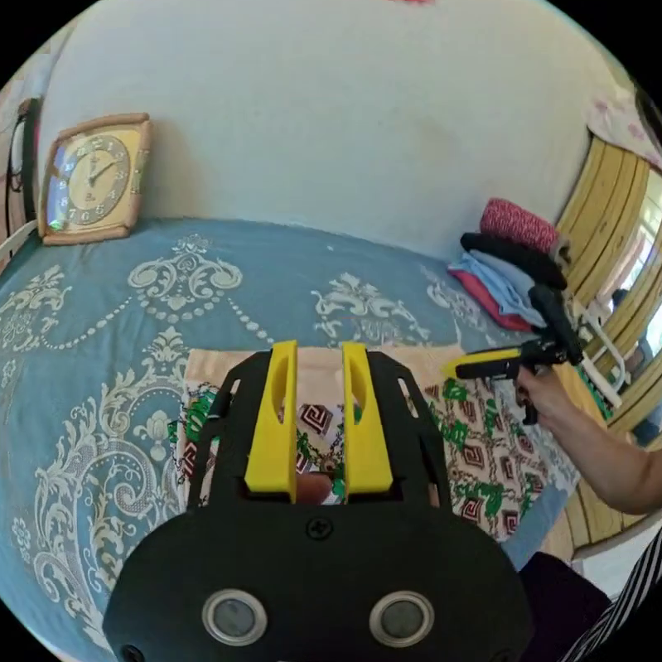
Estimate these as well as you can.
Comparing how far the spot at pixel (168, 174) and the spot at pixel (147, 427) are from the camera, the farther is the spot at pixel (168, 174).
Of the spot at pixel (252, 199) and the spot at pixel (448, 422), the lower depth value goes to the spot at pixel (448, 422).
The camera is separated from the spot at pixel (250, 273) by 0.448 meters.
Looking at the spot at pixel (361, 150) and the spot at pixel (210, 245), what sits nearer the lens is the spot at pixel (210, 245).
